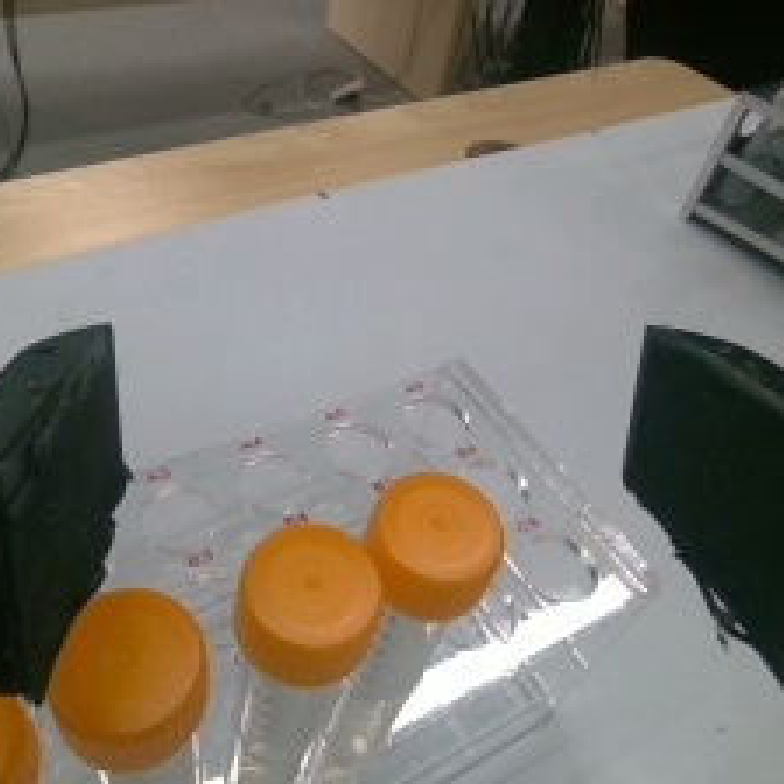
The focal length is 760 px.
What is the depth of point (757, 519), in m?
0.080
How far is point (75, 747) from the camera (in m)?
0.096
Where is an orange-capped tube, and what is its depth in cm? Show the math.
Position in the image: (306, 614)
Opposite edges: (242, 653), (361, 656)
Apparent span = √((361 - 242)² + (656 - 653)²) = 119 px
Real span ≈ 1.7 cm
Depth = focal length · real span / apparent span = 760 · 1.7 / 119 = 10.9 cm
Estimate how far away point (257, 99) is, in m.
1.958
